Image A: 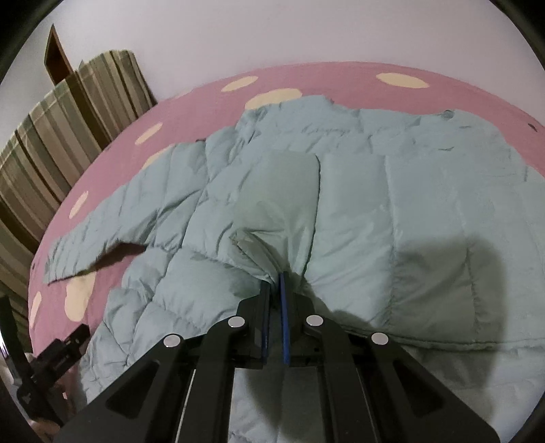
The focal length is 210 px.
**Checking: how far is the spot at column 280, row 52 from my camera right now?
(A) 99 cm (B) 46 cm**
(B) 46 cm

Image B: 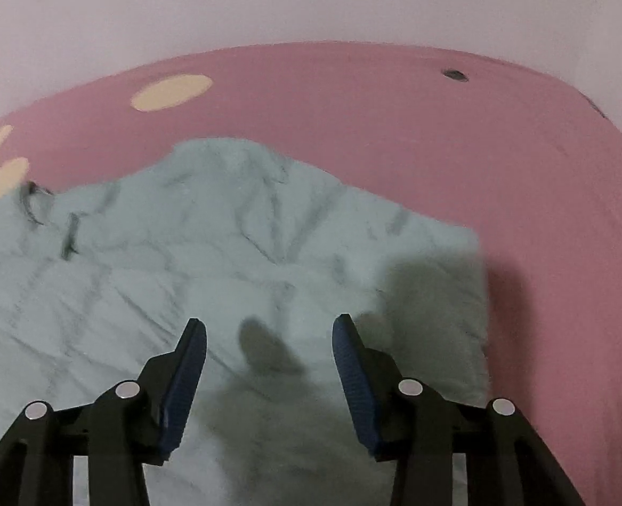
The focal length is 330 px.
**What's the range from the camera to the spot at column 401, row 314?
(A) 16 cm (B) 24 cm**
(A) 16 cm

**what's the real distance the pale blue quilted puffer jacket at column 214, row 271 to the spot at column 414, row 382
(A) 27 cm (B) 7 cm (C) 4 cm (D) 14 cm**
(D) 14 cm

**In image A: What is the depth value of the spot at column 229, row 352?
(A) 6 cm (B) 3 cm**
(A) 6 cm

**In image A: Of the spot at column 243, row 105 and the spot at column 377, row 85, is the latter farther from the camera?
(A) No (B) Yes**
(A) No

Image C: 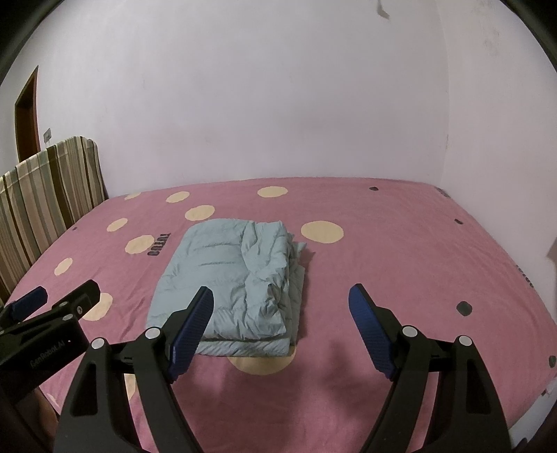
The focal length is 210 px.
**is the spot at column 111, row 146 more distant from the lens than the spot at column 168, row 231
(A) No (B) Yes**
(B) Yes

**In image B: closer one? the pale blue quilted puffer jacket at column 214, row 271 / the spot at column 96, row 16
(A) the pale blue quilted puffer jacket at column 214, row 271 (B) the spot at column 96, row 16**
(A) the pale blue quilted puffer jacket at column 214, row 271

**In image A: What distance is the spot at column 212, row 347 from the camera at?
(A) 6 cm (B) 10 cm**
(A) 6 cm

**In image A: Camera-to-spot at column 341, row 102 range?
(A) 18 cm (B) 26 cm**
(B) 26 cm

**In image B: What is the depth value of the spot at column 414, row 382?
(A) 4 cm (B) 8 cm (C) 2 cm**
(B) 8 cm

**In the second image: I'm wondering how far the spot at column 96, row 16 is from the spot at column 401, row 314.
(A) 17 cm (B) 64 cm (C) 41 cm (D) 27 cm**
(B) 64 cm

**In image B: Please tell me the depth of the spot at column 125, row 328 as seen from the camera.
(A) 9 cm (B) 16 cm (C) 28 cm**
(B) 16 cm

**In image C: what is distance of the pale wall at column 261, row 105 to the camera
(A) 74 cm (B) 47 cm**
(A) 74 cm

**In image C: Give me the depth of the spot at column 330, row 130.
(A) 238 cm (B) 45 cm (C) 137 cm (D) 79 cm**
(D) 79 cm

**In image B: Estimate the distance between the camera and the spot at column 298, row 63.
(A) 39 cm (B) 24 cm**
(A) 39 cm

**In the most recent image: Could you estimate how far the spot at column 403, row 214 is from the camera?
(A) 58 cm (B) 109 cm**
(A) 58 cm

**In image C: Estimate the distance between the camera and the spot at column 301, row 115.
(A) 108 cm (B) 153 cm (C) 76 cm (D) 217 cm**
(C) 76 cm

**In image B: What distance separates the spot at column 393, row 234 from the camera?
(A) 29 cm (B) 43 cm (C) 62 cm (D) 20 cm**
(D) 20 cm

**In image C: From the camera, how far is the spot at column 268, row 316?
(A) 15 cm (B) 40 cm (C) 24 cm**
(C) 24 cm

